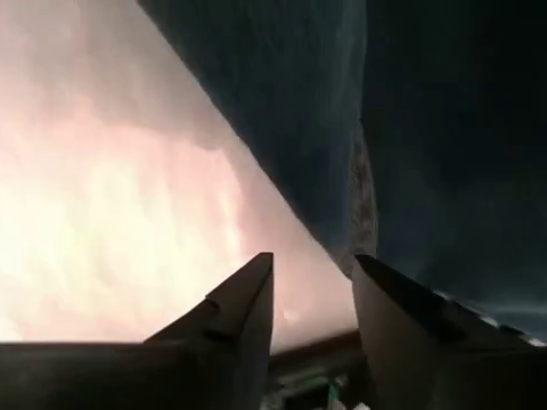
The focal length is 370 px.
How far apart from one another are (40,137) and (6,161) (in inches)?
0.52

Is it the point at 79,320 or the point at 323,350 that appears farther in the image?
the point at 323,350

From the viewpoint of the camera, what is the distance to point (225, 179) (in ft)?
0.481

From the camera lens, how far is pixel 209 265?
0.168 meters

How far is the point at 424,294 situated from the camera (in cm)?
7.8

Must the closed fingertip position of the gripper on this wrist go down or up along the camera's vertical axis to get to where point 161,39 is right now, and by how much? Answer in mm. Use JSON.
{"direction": "up", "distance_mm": 69}

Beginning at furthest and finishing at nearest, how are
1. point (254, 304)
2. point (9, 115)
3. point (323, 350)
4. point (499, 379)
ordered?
point (323, 350), point (9, 115), point (254, 304), point (499, 379)

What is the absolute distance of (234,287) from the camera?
80 millimetres

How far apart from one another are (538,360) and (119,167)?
4.91 inches

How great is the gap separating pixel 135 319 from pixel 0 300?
0.053 metres

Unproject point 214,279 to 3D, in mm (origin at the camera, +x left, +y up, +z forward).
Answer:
(28, -35, 174)

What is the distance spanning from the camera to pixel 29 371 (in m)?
0.035

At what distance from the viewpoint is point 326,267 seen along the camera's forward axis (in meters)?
0.194

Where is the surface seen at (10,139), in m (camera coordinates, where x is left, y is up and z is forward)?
(0.080, 0.020, 0.112)

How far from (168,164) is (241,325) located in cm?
8.5

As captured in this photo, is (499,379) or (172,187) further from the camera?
(172,187)

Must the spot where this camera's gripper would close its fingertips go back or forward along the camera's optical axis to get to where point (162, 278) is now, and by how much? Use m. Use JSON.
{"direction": "forward", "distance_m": 0.054}

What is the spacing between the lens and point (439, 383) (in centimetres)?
6.1

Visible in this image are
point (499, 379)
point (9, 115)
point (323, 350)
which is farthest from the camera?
point (323, 350)

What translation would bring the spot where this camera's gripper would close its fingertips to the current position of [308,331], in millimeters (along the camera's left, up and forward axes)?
(-9, -56, 109)

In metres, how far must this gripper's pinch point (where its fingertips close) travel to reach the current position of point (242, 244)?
0.064

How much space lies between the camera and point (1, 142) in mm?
112

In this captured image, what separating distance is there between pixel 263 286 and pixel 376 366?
0.111ft

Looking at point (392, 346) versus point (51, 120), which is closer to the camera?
point (392, 346)

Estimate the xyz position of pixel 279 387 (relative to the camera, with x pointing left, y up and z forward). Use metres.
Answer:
(-0.004, -0.105, 0.210)

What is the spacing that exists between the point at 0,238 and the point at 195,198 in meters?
0.068

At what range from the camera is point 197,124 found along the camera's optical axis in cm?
13.1
